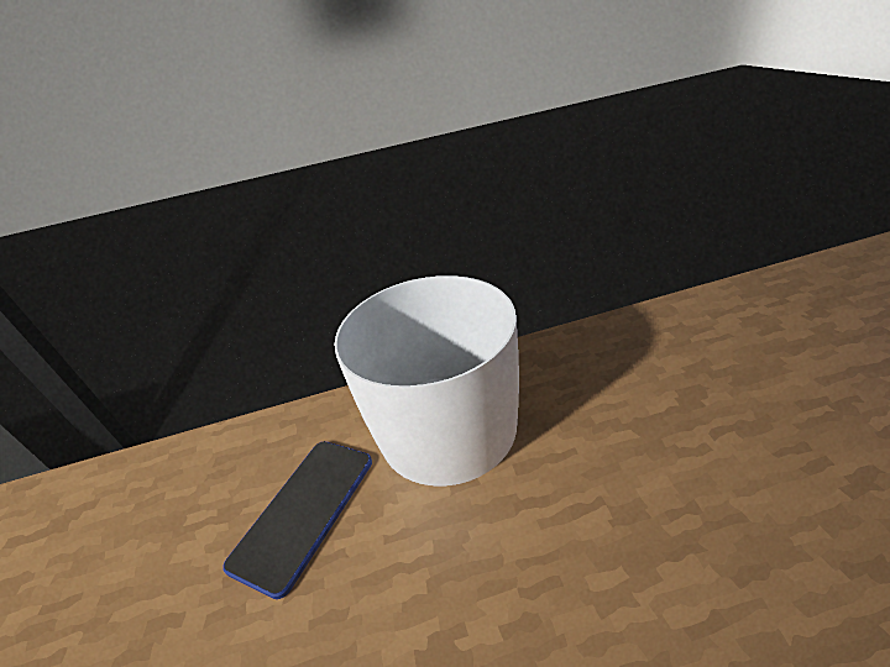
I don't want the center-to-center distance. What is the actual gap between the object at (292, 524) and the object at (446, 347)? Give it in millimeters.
12 millimetres
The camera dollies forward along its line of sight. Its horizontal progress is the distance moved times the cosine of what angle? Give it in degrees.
37 degrees
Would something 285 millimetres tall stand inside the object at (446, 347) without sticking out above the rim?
no
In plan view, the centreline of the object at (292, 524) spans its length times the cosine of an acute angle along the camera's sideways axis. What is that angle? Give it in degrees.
66 degrees
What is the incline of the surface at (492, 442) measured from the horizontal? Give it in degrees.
85 degrees
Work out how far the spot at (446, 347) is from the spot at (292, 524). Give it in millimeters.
244 millimetres
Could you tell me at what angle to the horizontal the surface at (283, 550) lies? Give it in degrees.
0 degrees
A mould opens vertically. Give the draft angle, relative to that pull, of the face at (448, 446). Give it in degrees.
3 degrees
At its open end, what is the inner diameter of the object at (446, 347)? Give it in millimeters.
163 millimetres
